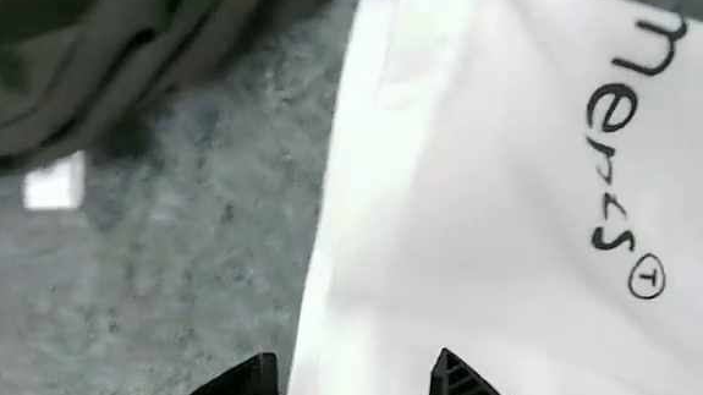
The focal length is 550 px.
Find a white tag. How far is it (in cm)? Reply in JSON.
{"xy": [53, 184], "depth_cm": 12.7}
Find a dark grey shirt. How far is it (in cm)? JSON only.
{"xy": [56, 60], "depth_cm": 10.7}
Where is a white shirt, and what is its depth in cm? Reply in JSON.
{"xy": [483, 213], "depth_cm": 15.2}
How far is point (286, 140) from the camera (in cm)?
14.4
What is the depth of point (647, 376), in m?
0.174
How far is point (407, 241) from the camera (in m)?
0.156
